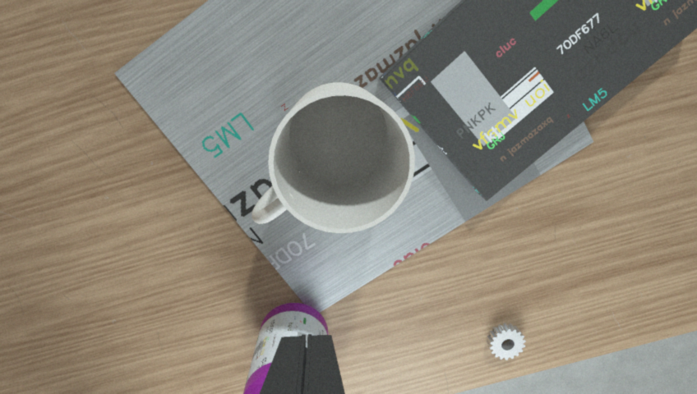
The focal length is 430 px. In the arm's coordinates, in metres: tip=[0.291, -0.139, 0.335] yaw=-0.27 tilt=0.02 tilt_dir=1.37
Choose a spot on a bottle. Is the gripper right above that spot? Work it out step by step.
Bottle: at (272, 332)
Spot straight below the gripper: (321, 165)
Error right in the image ≈ -0.048 m
Error up in the image ≈ -0.139 m
Image right, in the arm's axes = (cos(yaw), sin(yaw)) = (cos(-0.27), sin(-0.27)) = (0.964, -0.267)
Image up, in the arm's axes = (-sin(yaw), cos(yaw)) = (0.267, 0.964)
Move = error right · image right + error up · image up = -0.048 · (0.964, -0.267) + (-0.139) · (0.267, 0.964) = (-0.083, -0.121) m
New position = tip + move = (0.291, -0.139) + (-0.083, -0.121) = (0.208, -0.260) m
Length of the move = √((-0.083)² + (-0.121)²) = 0.147 m
Lined up (within 0.02 m)? 0.147 ≥ 0.02, so no
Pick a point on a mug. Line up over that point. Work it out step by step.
Mug: at (338, 161)
Spot straight below the gripper: (321, 165)
Error right in the image ≈ 0.015 m
Error up in the image ≈ 0.003 m
Image right, in the arm's axes = (cos(yaw), sin(yaw)) = (cos(-0.27), sin(-0.27)) = (0.964, -0.267)
Image up, in the arm's axes = (-sin(yaw), cos(yaw)) = (0.267, 0.964)
Move = error right · image right + error up · image up = 0.015 · (0.964, -0.267) + 0.003 · (0.267, 0.964) = (0.015, -0.001) m
New position = tip + move = (0.291, -0.139) + (0.015, -0.001) = (0.306, -0.140) m
Length of the move = √(0.015² + (-0.001)²) = 0.015 m
Lined up already (within 0.02 m)? 0.015 < 0.02, so yes
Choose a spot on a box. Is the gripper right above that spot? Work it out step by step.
Box: at (527, 75)
Spot straight below the gripper: (321, 165)
Error right in the image ≈ 0.166 m
Error up in the image ≈ 0.072 m
Image right, in the arm's axes = (cos(yaw), sin(yaw)) = (cos(-0.27), sin(-0.27)) = (0.964, -0.267)
Image up, in the arm's axes = (-sin(yaw), cos(yaw)) = (0.267, 0.964)
Move = error right · image right + error up · image up = 0.166 · (0.964, -0.267) + 0.072 · (0.267, 0.964) = (0.179, 0.025) m
New position = tip + move = (0.291, -0.139) + (0.179, 0.025) = (0.470, -0.114) m
Length of the move = √(0.179² + 0.025²) = 0.181 m
Lined up (within 0.02 m)? 0.181 ≥ 0.02, so no
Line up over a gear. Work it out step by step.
Gear: at (508, 346)
Spot straight below the gripper: (321, 165)
Error right in the image ≈ 0.181 m
Error up in the image ≈ -0.195 m
Image right, in the arm's axes = (cos(yaw), sin(yaw)) = (cos(-0.27), sin(-0.27)) = (0.964, -0.267)
Image up, in the arm's axes = (-sin(yaw), cos(yaw)) = (0.267, 0.964)
Move = error right · image right + error up · image up = 0.181 · (0.964, -0.267) + (-0.195) · (0.267, 0.964) = (0.122, -0.236) m
New position = tip + move = (0.291, -0.139) + (0.122, -0.236) = (0.413, -0.375) m
Length of the move = √(0.122² + (-0.236)²) = 0.266 m
Lined up already (within 0.02 m)? 0.266 ≥ 0.02, so no
